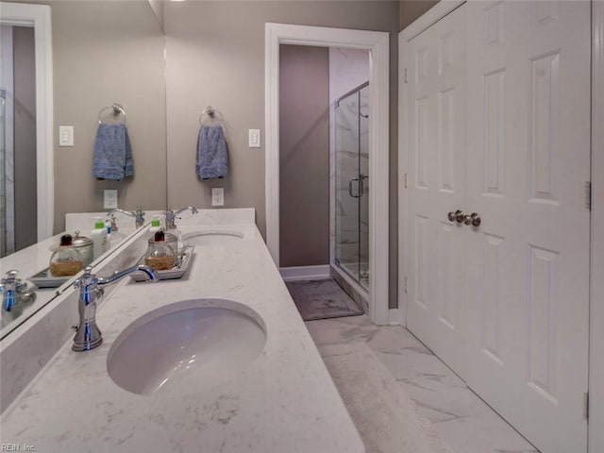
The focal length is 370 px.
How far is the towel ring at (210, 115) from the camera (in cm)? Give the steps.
Edge pixels: (199, 118), (224, 118)
Actual size ~ 15.2 cm
Apparent size = 224 - 199 = 25 px
Distance from the camera = focal length * actual size / apparent size = 370 * 15.2 / 25 = 225.0 cm
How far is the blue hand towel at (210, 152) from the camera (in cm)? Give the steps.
Edge pixels: (211, 125), (211, 179)
Actual size ~ 32.2 cm
Apparent size = 179 - 125 = 54 px
Distance from the camera = focal length * actual size / apparent size = 370 * 32.2 / 54 = 220.6 cm
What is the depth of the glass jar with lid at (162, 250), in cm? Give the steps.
Edge pixels: (160, 229), (160, 270)
Actual size ~ 13.2 cm
Apparent size = 270 - 229 = 41 px
Distance from the camera = focal length * actual size / apparent size = 370 * 13.2 / 41 = 119.1 cm
